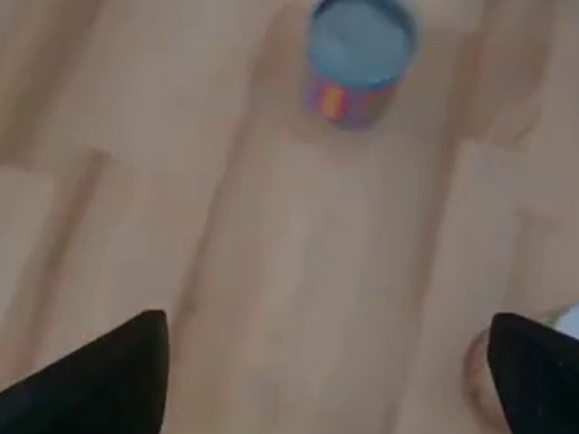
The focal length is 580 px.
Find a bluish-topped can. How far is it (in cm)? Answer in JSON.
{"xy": [361, 31], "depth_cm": 33.4}
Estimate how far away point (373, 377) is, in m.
0.339
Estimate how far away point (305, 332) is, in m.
0.343
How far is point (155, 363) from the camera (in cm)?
9.6
